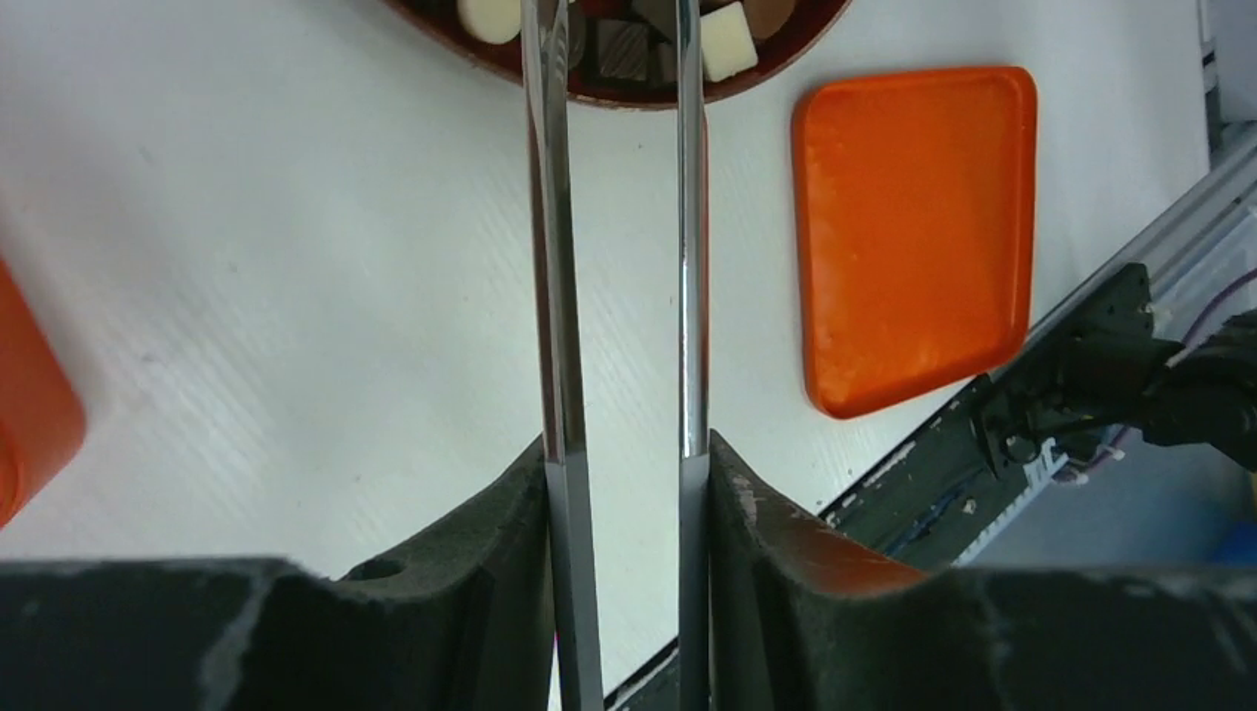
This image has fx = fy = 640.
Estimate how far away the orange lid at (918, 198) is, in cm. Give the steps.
Physical span ≈ 19.1 cm
Opposite edges: (912, 73), (929, 389)
Span in the image = sqrt((929 - 912)^2 + (389 - 73)^2) = 316 px
Distance from the camera = focal length * physical span / span in the image = 640 * 19.1 / 316 = 38.7 cm
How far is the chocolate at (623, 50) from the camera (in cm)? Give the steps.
Physical span ≈ 2.2 cm
Opposite edges: (596, 50), (648, 50)
Span in the image = 648 - 596 = 52 px
Distance from the camera = focal length * physical span / span in the image = 640 * 2.2 / 52 = 27.1 cm
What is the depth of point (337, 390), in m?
0.26
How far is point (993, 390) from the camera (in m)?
0.44
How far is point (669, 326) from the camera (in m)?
0.32
